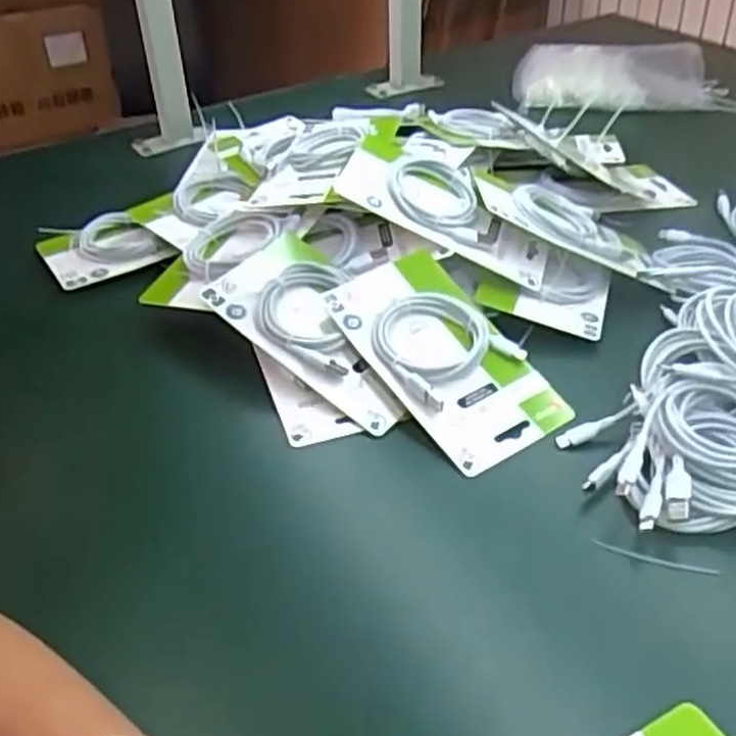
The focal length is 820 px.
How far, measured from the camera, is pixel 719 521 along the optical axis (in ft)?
1.561

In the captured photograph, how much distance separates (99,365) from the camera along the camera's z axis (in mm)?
701

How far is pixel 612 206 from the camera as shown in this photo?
0.781m

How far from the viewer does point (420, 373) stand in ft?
1.849

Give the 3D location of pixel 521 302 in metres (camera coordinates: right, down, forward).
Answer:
(0.119, -0.051, 0.641)

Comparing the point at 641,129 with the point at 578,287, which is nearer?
the point at 578,287

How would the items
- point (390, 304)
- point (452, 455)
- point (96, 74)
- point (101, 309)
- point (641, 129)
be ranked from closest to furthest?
point (452, 455) < point (390, 304) < point (101, 309) < point (641, 129) < point (96, 74)

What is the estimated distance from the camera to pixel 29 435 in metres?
0.675

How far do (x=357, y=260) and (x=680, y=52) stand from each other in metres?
0.597

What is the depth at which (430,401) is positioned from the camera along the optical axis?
554 mm

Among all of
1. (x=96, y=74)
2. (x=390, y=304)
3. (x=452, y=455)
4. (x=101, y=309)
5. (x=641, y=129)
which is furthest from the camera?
(x=96, y=74)

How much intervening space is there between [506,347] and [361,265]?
0.135m

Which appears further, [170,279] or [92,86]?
[92,86]

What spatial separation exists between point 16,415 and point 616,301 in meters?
0.498

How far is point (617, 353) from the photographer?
62.6cm

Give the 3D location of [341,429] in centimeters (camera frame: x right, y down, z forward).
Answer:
(-1.8, 4.2, 56.9)

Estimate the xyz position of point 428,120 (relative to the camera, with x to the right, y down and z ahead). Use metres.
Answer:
(0.063, -0.257, 0.856)

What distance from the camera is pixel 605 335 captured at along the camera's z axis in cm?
63.2

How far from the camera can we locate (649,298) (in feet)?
2.139

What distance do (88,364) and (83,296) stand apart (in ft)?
0.211

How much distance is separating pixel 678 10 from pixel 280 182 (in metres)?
1.283

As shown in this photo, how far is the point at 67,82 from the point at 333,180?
62.30 inches

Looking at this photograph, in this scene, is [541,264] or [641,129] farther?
[641,129]
